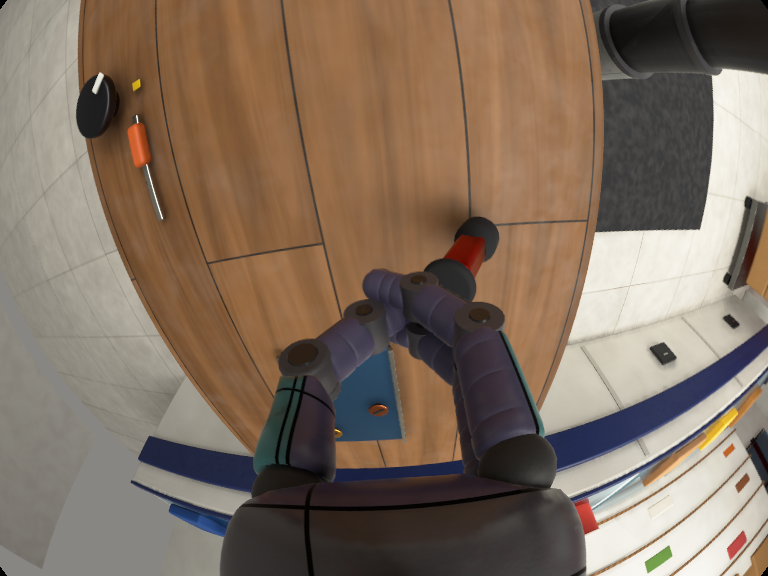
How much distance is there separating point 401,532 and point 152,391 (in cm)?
274.4

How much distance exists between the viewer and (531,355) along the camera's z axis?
348mm

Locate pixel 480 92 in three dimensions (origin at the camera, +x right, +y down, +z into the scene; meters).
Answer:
(0.082, -0.165, 0.193)

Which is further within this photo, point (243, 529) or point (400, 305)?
point (400, 305)

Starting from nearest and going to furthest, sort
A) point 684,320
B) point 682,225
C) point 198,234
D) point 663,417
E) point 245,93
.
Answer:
point 245,93 → point 198,234 → point 663,417 → point 682,225 → point 684,320

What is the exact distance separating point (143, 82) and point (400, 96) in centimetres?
27.0

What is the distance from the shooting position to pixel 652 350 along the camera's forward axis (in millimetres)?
1161

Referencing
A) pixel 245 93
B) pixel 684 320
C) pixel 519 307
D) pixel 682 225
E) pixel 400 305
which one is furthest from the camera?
pixel 684 320

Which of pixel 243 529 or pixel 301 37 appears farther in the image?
pixel 301 37

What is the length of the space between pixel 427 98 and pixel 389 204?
0.329 feet

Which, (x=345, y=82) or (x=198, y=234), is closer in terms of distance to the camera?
(x=345, y=82)

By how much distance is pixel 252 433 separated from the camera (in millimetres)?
459

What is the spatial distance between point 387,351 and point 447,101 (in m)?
0.265

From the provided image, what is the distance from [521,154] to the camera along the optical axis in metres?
0.219

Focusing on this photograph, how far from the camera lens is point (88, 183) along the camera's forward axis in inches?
34.62

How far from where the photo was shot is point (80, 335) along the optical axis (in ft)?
4.833

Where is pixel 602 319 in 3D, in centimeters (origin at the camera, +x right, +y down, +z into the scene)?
(129.1, 18.6, 134.0)

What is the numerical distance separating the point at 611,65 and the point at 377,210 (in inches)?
21.20

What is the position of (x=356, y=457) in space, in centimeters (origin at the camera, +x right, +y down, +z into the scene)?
(-5.4, 33.2, 49.2)

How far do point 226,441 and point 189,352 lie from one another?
1.160 metres

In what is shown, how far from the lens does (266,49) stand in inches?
6.67

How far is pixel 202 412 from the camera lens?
1303mm

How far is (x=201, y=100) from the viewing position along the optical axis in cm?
18.7
